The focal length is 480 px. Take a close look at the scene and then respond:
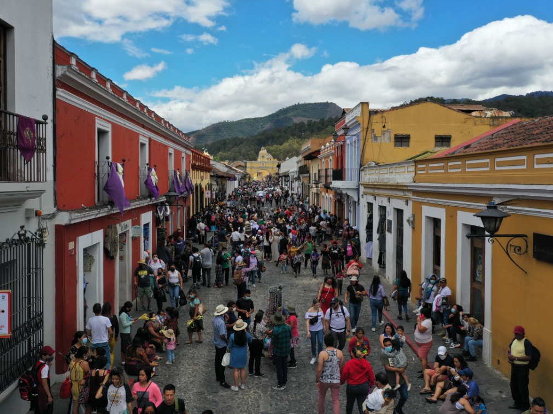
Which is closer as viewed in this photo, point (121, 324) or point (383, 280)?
point (121, 324)

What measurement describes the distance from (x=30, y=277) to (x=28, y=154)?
1859mm

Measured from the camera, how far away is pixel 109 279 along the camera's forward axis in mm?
11978

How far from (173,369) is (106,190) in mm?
4384

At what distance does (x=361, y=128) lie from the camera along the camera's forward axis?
2286cm

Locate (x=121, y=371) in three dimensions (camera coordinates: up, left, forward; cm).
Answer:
(-223, 209, 650)

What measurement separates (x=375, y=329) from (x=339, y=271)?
5.49m

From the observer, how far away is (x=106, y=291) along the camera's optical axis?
1167 cm

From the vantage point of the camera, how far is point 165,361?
32.2 ft

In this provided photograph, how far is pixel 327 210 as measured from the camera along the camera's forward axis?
1366 inches

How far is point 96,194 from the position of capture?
10994mm

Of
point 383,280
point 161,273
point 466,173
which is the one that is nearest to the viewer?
point 466,173

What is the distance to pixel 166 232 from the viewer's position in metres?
19.4

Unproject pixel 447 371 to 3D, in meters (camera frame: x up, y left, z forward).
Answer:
(-2.71, -2.81, 7.98)

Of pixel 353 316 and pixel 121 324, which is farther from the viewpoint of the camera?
pixel 353 316

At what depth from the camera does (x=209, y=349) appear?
34.4ft

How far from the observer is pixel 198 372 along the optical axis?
30.4 feet

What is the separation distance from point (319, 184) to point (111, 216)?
2728 cm

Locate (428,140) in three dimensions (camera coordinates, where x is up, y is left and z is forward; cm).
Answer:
(315, -718, 2270)

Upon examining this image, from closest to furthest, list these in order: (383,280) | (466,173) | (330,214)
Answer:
(466,173)
(383,280)
(330,214)

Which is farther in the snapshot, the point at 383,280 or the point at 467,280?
the point at 383,280

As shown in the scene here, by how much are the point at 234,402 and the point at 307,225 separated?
1685 centimetres

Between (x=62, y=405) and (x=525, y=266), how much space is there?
7892 millimetres
